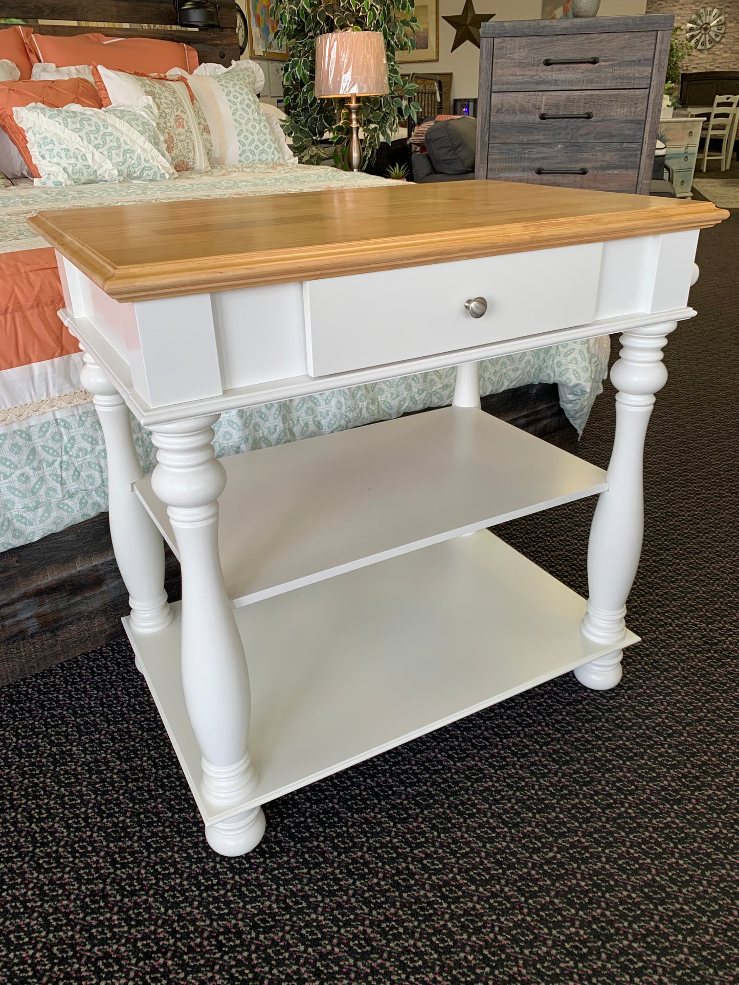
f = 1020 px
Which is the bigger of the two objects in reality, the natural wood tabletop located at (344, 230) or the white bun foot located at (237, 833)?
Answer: the natural wood tabletop
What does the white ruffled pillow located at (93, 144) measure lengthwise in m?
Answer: about 0.42 metres
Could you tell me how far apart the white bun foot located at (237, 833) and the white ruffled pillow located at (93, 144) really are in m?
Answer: about 2.05 metres
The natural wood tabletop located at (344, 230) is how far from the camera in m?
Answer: about 1.31 metres
